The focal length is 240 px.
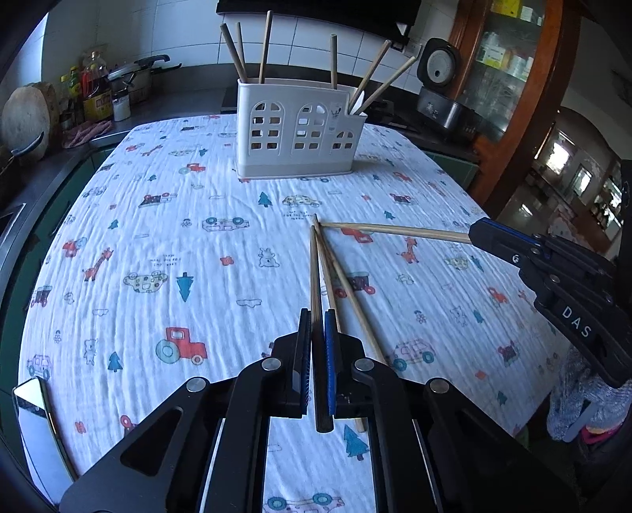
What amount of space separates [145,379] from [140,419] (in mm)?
35

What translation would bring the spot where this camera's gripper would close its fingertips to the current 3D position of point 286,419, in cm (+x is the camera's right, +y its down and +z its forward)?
(-2.3, 8.6, 1.8)

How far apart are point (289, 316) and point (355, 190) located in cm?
23.6

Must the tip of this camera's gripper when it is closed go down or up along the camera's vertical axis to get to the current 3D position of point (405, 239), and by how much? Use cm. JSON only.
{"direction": "up", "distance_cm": 5.5}

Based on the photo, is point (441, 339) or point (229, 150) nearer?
point (441, 339)

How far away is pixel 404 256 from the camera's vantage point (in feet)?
0.94

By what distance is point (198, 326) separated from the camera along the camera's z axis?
0.600ft

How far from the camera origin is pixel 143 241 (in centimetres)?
22.4

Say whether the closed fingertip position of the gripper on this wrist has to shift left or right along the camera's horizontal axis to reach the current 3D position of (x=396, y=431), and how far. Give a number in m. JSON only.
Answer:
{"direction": "right", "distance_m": 0.020}

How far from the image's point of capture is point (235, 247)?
9.74 inches

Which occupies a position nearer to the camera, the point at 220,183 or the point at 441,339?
the point at 441,339

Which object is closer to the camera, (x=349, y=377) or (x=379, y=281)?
(x=349, y=377)

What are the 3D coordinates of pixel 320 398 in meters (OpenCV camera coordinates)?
(0.001, 0.057, 0.085)

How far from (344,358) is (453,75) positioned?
147.3cm

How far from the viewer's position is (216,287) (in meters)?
0.21

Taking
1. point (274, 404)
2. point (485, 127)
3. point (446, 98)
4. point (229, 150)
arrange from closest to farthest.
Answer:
1. point (274, 404)
2. point (229, 150)
3. point (446, 98)
4. point (485, 127)

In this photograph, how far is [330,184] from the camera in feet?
1.19

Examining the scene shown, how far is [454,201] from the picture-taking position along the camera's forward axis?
0.43 meters

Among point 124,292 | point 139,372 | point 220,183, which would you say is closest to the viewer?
point 139,372

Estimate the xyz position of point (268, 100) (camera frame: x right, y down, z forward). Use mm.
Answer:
(-63, -194, 256)

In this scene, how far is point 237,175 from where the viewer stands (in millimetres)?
340

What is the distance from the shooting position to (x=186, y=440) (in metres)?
0.04

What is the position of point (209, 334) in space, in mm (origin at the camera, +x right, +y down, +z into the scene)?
(-90, 66, 181)

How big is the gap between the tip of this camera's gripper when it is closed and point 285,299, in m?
0.09

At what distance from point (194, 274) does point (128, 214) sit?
154mm

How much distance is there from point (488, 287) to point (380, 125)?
681 millimetres
